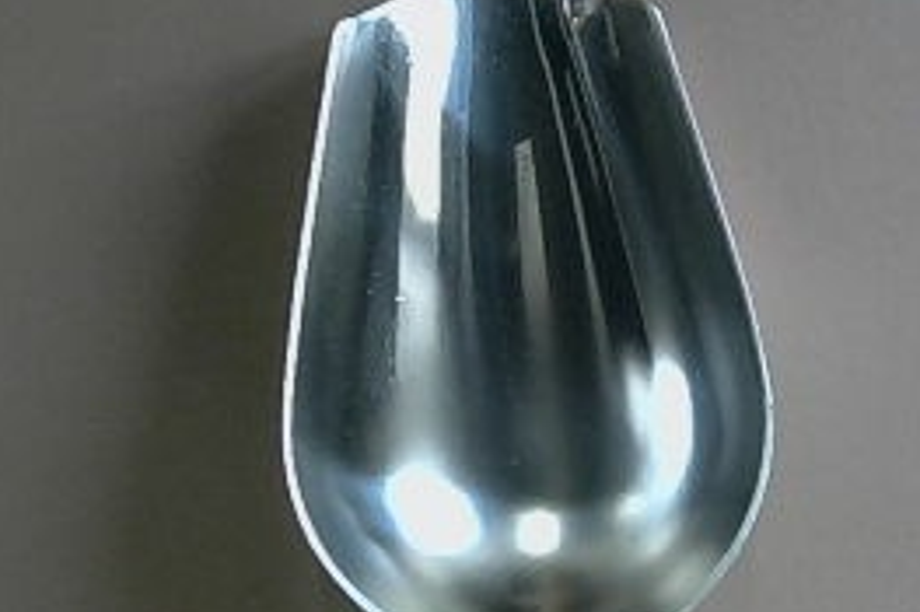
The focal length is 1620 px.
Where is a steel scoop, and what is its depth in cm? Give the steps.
Pixel: (519, 337)
Edge pixels: (320, 559), (732, 559)
Size in the image = 732 − 320 = 412 px
Actual size ≈ 8.1 cm
Distance = focal length × actual size / size in the image = 1620 × 8.1 / 412 = 31.8 cm
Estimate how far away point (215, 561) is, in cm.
36.1
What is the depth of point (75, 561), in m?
0.36
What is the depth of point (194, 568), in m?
0.36
